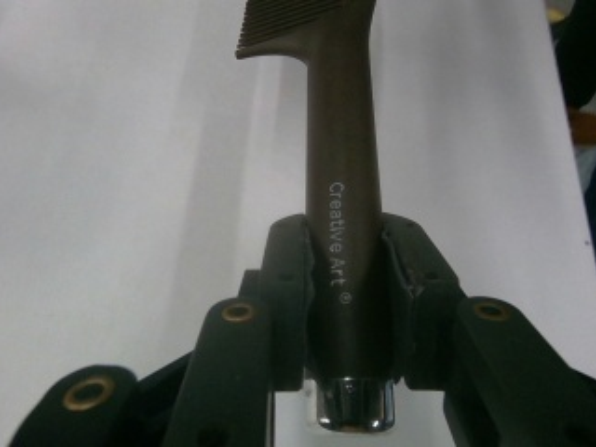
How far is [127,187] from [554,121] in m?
0.21

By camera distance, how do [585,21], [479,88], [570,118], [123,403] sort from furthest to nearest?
[570,118]
[585,21]
[479,88]
[123,403]

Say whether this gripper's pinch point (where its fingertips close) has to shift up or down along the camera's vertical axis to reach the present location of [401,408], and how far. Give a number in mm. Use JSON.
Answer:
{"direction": "down", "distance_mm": 58}

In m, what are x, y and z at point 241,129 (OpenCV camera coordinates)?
(-0.026, -0.044, 0.188)

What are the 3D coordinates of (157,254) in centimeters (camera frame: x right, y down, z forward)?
(-5.5, 1.2, 16.0)

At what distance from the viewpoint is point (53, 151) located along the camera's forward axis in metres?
0.17

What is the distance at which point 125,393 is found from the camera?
0.06 m

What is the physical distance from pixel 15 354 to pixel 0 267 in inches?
1.35

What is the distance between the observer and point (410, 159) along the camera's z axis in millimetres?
189

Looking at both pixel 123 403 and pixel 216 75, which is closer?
pixel 123 403

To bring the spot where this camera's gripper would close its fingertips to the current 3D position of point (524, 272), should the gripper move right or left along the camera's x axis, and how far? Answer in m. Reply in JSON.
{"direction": "right", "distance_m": 0.084}

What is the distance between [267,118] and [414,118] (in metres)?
0.07

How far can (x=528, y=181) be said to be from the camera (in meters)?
0.19

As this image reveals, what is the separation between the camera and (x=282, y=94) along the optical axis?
0.654 feet

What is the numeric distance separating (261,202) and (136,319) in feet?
0.22

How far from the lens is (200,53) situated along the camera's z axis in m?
0.21

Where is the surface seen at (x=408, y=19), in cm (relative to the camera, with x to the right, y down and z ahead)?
(6.4, -11.8, 23.2)

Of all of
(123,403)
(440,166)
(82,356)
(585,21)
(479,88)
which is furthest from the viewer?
(585,21)

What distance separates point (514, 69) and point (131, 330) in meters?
0.23

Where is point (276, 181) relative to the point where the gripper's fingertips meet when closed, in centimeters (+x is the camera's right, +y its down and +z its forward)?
(-2.1, -2.6, 6.5)

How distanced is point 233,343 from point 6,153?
0.17 m

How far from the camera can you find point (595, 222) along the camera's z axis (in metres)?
0.28

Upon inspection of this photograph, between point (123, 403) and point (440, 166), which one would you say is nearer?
point (123, 403)

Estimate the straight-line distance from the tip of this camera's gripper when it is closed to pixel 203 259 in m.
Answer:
0.07

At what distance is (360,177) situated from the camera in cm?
8.3

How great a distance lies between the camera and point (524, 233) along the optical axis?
0.18m

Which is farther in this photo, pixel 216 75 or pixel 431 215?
pixel 216 75
